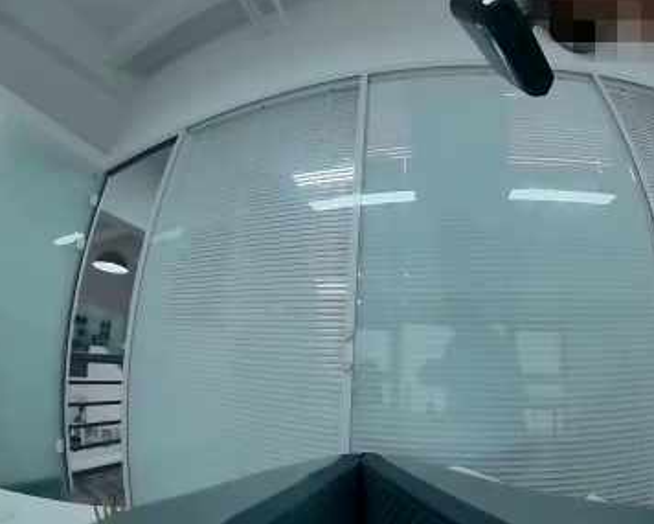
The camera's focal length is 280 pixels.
**Question:** Tell me how far into the scene the spot at pixel (184,449) sits, measured from the camera. Roughly is fine.
**Answer:** Maybe 918 mm.

**Question:** Which is nearer in depth, the spot at pixel (333,212) or the spot at pixel (307,144)?
**Answer:** The closer one is the spot at pixel (333,212).

**Question:** Give me the direct distance from the spot at pixel (313,83) to the spot at pixel (184,449). Roughly is fine.
**Answer:** About 1774 mm, straight-line.

**Question:** The spot at pixel (329,444) — depth? Roughly is fine.
**Answer:** Looks like 736 mm.

**Question:** What is the depth value of the spot at pixel (493,350)? Roughly is fine.
**Answer:** Maybe 679 mm.

